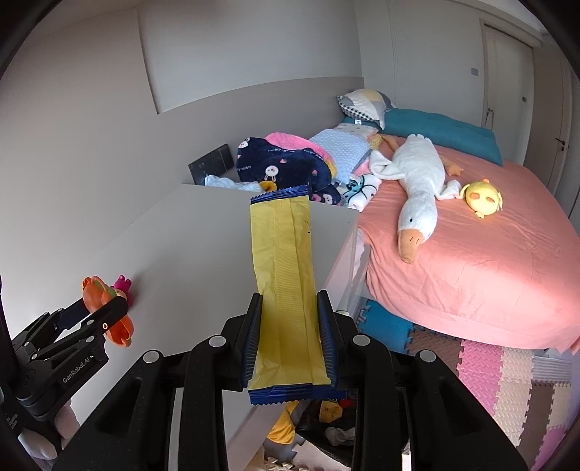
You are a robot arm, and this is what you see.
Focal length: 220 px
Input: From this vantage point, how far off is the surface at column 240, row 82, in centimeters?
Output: 63.9 cm
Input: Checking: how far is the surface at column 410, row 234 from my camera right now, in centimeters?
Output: 63.5 cm
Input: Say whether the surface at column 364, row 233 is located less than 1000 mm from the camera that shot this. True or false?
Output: true
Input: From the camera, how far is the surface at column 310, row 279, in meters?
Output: 0.128 m
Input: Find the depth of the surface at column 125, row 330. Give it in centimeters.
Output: 15.5 cm
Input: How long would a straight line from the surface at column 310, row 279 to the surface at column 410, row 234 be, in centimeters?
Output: 62.9 cm
